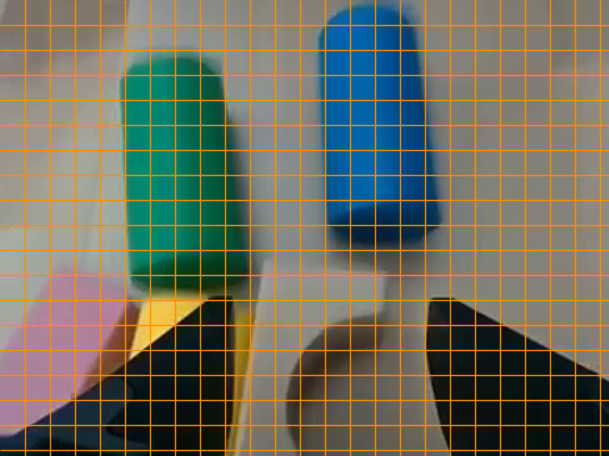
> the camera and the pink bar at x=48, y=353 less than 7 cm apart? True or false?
False.
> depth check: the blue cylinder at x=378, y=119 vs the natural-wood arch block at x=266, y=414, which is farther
blue cylinder
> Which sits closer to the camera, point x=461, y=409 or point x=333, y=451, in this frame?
point x=461, y=409
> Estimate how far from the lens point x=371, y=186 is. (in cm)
15.0
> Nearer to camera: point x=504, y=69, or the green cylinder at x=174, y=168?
green cylinder at x=174, y=168
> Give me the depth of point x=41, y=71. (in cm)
20.2
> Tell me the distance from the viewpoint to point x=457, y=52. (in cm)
19.7
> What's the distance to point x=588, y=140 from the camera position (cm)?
18.4
